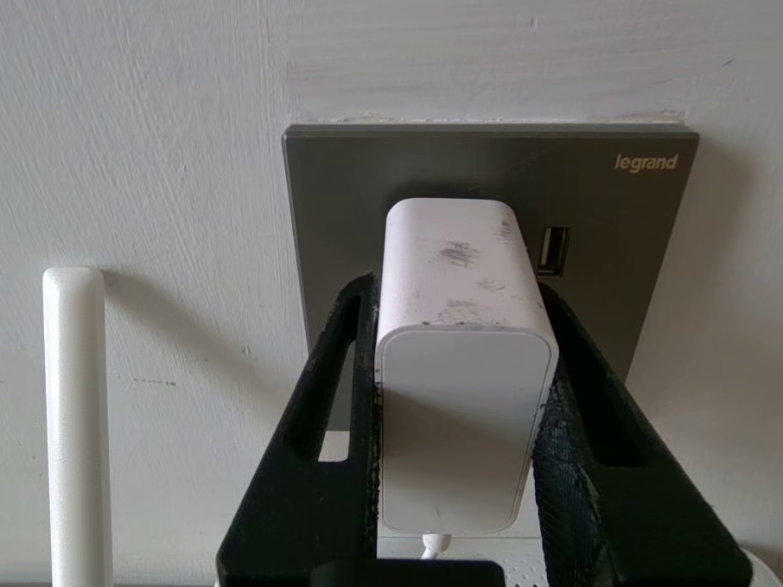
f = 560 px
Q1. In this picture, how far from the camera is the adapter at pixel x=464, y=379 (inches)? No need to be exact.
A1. Looks like 4 inches.

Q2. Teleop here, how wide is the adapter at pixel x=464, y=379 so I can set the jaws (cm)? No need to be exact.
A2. Probably around 3 centimeters.

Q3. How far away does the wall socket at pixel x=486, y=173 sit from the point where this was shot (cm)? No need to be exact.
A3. Somewhere near 12 centimeters.

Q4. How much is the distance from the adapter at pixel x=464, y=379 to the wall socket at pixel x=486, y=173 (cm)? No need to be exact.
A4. I'd say 5 centimeters.

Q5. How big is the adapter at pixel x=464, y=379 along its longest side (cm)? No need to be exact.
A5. It's about 7 centimeters long.

